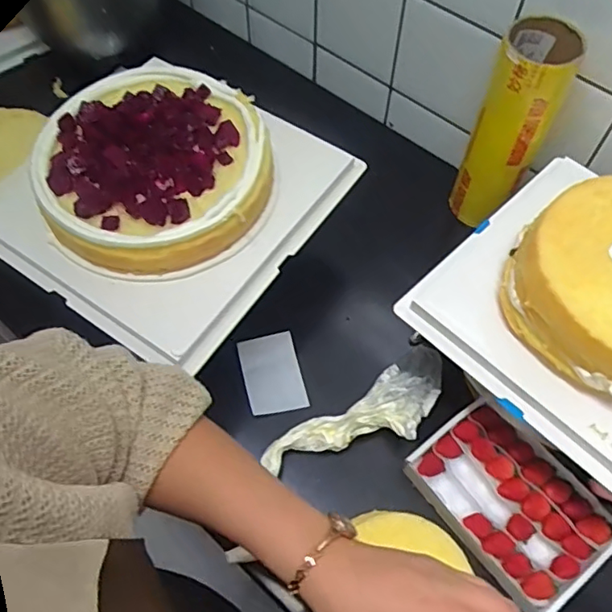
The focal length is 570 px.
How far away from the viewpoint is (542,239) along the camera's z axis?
497 millimetres

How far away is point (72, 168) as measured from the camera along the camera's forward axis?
0.593 metres

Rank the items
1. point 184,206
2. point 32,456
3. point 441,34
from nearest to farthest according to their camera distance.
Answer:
point 32,456
point 184,206
point 441,34

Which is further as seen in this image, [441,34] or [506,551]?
[441,34]

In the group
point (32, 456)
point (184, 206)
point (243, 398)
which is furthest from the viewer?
point (243, 398)

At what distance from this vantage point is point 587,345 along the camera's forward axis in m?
0.468

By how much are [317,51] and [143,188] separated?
1.524ft

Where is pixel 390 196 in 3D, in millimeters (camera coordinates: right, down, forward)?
(151, -196, 1020)

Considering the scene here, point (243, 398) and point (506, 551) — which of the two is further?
point (243, 398)

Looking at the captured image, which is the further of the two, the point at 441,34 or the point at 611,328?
the point at 441,34

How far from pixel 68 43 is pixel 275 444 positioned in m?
0.714

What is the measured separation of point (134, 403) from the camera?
0.387 meters

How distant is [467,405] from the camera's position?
0.634 m

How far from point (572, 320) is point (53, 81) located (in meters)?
0.917

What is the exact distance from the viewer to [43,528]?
25.6cm

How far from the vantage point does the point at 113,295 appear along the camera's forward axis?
581 mm

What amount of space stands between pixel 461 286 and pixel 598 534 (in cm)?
28.4

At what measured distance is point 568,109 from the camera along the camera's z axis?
634 millimetres

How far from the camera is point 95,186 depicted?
0.590 meters

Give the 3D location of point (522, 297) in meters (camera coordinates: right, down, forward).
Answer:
(0.191, -0.007, 0.506)

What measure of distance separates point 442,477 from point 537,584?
130 mm

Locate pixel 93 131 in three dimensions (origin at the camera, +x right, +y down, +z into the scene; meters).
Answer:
(-0.227, -0.186, 0.611)

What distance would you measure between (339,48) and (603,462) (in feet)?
2.642
